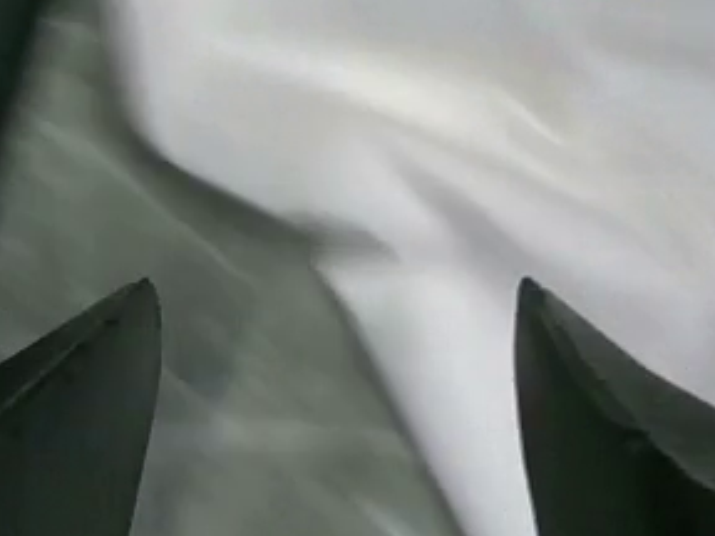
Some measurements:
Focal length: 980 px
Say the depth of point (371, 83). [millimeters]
220 mm

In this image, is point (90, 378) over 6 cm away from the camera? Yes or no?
Yes

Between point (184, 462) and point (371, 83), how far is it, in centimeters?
9.9 cm

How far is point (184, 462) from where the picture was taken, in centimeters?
23.4 cm

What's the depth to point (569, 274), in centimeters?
25.4 cm

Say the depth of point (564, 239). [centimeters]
25.1 cm

